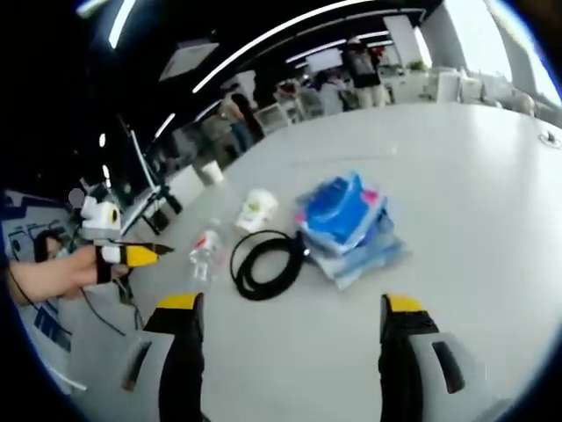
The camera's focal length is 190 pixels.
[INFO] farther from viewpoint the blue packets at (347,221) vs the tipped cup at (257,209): The tipped cup.
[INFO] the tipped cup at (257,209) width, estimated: 5.5cm.
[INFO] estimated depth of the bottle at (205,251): 29.3cm.
